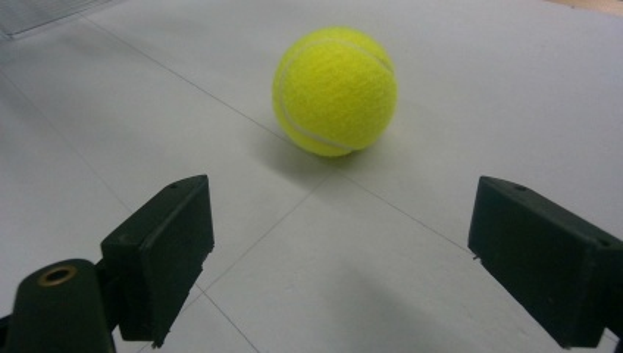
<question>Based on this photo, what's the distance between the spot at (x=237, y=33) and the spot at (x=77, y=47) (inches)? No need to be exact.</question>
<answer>That's roughly 6 in.</answer>
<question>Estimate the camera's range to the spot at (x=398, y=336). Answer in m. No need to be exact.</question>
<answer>0.13 m, roughly.</answer>
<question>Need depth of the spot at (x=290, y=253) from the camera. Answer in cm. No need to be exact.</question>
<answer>Somewhere near 15 cm.</answer>
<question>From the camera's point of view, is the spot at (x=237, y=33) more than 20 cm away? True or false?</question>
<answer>True</answer>
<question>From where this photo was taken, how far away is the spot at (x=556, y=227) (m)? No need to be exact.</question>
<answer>It's 0.07 m away.</answer>
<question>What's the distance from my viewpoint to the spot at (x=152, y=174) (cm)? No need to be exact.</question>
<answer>Roughly 19 cm from the viewpoint.</answer>
